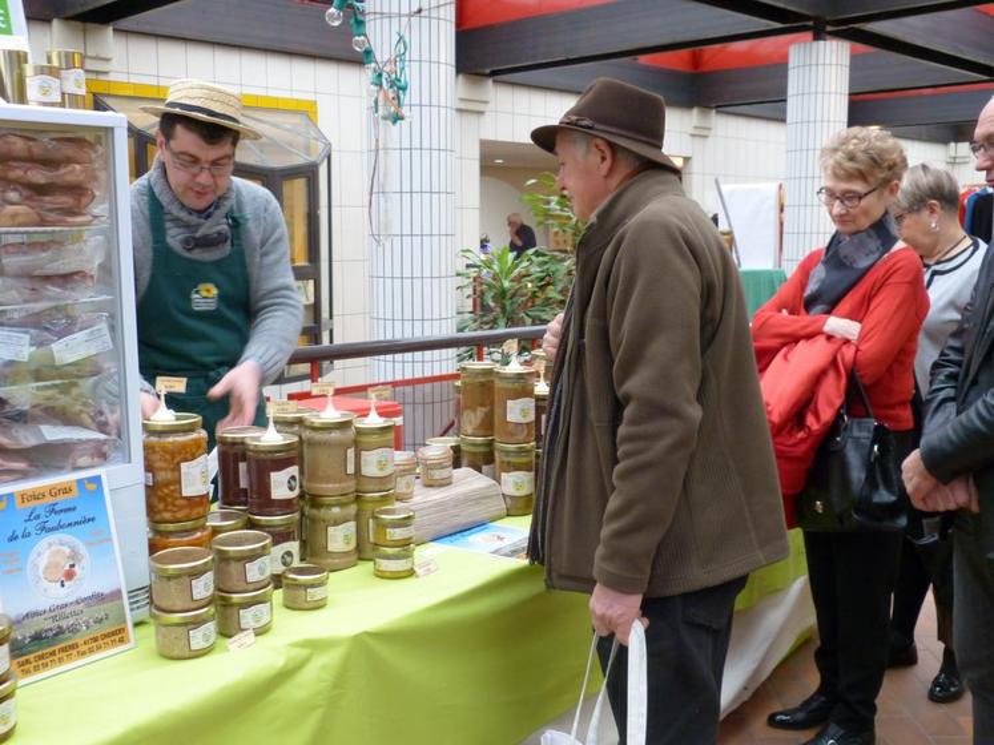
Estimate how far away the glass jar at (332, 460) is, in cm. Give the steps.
Edges: (327, 416), (328, 497)
Physical size ≈ 17.7 cm
Size in the image = sqrt((328 - 327)^2 + (497 - 416)^2) = 81 px
Focal length ≈ 990 px
Depth = focal length * physical size / size in the image = 990 * 17.7 / 81 = 216.3 cm
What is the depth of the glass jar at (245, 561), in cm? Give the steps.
Edges: (240, 530), (240, 593)
Physical size ≈ 11.9 cm
Size in the image = 593 - 530 = 63 px
Depth = focal length * physical size / size in the image = 990 * 11.9 / 63 = 187.0 cm
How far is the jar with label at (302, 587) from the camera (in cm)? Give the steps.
Edges: (281, 587), (328, 587)
Physical size ≈ 9.4 cm
Size in the image = 328 - 281 = 47 px
Depth = focal length * physical size / size in the image = 990 * 9.4 / 47 = 198.0 cm
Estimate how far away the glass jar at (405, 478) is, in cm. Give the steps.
Edges: (405, 450), (405, 500)
Physical size ≈ 12.4 cm
Size in the image = 500 - 450 = 50 px
Depth = focal length * physical size / size in the image = 990 * 12.4 / 50 = 245.5 cm
